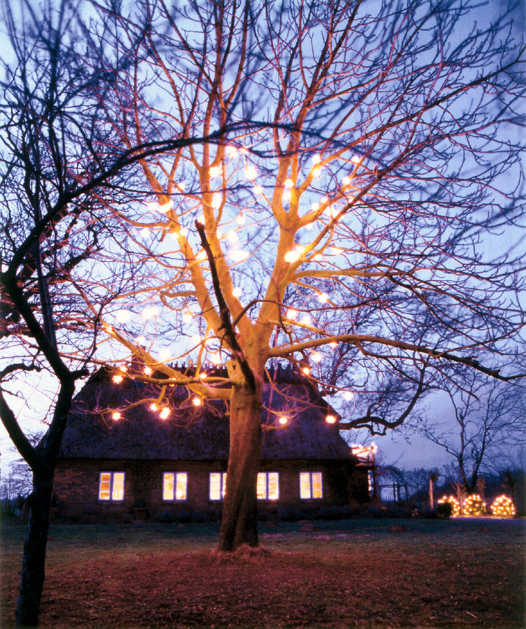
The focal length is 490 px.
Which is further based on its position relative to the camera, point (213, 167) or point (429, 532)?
point (429, 532)

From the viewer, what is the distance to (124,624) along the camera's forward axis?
4.20 metres

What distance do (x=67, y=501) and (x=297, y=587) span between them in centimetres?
1697

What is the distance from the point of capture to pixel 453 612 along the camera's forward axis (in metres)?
4.50

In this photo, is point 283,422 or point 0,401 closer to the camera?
point 0,401

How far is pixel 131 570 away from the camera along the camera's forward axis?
21.3ft

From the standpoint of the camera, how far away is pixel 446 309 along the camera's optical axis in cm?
787

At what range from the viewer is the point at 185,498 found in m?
20.6

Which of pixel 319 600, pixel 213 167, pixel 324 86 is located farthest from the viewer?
pixel 324 86

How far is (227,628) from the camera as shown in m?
4.10

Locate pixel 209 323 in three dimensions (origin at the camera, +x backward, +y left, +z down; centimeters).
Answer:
(-847, 93, 15)

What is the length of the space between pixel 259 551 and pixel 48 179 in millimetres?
6047

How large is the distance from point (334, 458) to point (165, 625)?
58.4 ft

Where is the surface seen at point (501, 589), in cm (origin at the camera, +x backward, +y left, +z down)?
(-535, -262, 301)

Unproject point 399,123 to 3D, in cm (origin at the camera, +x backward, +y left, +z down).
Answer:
(-692, -194, -272)

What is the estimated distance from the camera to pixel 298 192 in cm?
825

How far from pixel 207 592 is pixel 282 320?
360cm

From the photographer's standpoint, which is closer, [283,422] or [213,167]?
[213,167]

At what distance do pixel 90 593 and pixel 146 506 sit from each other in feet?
51.9

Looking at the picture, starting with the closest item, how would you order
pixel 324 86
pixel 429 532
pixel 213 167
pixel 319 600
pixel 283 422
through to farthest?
1. pixel 319 600
2. pixel 213 167
3. pixel 324 86
4. pixel 283 422
5. pixel 429 532

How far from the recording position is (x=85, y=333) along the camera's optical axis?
788 centimetres

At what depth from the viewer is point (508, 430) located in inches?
1268

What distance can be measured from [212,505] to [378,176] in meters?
17.7
